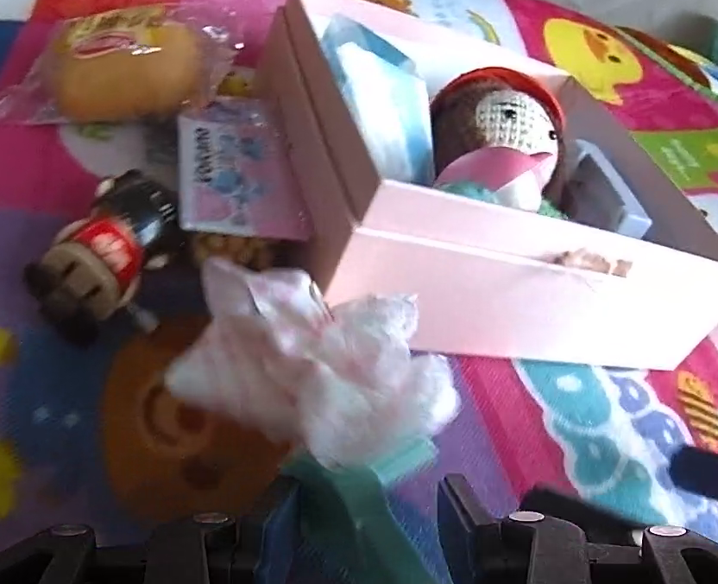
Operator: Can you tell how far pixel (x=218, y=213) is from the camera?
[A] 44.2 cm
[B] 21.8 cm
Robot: B
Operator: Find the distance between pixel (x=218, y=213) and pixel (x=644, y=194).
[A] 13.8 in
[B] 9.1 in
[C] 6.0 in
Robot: B
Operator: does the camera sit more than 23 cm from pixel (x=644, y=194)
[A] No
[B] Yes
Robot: B
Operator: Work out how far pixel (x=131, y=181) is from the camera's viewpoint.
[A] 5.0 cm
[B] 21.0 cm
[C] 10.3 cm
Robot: B
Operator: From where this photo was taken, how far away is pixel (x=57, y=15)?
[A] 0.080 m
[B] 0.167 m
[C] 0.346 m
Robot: C
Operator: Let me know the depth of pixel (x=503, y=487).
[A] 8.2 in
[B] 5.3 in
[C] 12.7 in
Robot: A
